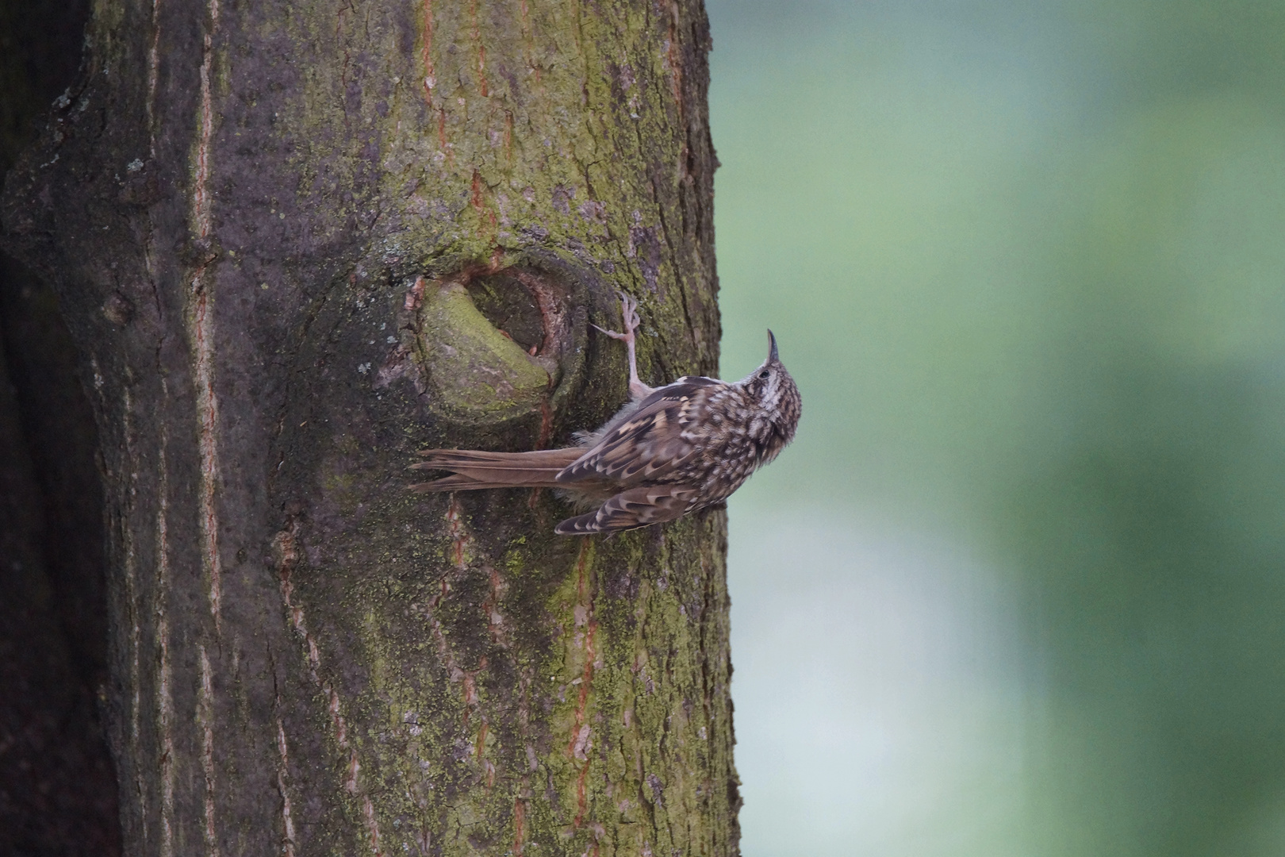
**Measure the small brown bird for me, longest side. Answer in mm. Return JSON.**
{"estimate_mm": 120}

**Please tell me the depth of the small brown bird as seen from the camera. Answer in mm. Return JSON.**
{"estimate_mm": 416}

